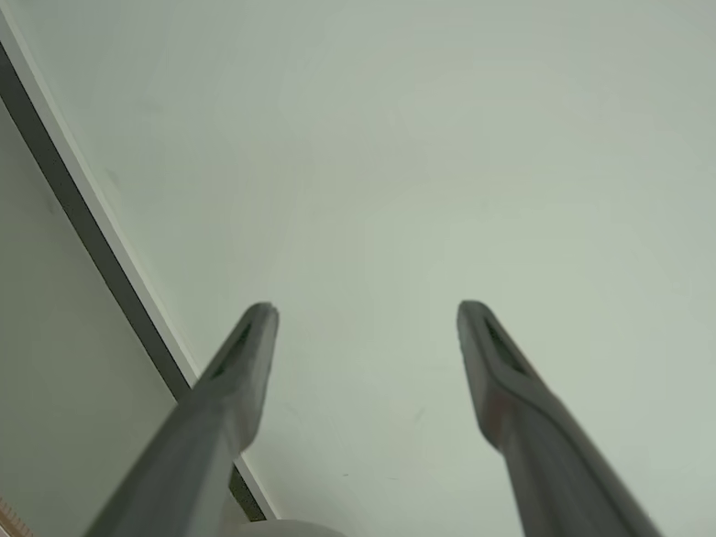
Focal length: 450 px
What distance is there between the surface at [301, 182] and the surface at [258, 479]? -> It's about 0.639 m.
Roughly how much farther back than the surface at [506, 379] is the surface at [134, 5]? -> Depth difference is 0.458 m.
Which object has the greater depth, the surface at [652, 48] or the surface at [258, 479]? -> The surface at [258, 479] is deeper.
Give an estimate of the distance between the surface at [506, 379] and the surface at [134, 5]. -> Around 0.643 m, point to point.
